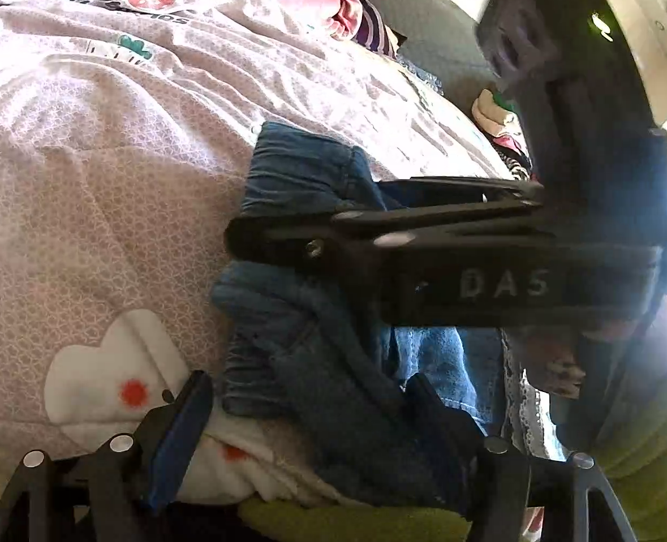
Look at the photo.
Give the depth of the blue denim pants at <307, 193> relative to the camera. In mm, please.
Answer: Approximately 101mm
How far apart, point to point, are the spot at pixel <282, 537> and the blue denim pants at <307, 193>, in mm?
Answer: Approximately 122mm
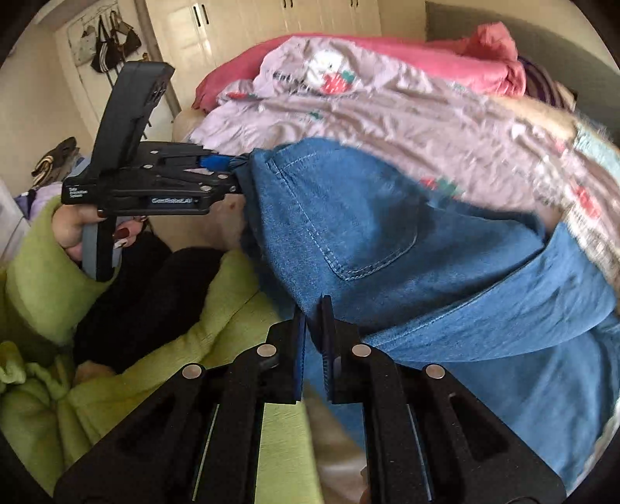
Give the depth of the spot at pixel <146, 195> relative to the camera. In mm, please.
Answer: Approximately 125mm
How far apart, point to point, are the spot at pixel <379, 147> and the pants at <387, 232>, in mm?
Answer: Approximately 189mm
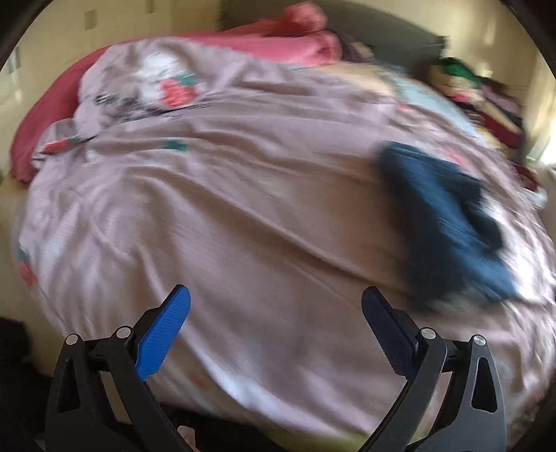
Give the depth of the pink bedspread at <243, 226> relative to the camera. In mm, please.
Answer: Approximately 166mm
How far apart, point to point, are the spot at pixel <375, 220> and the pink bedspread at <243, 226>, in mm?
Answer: Approximately 120mm
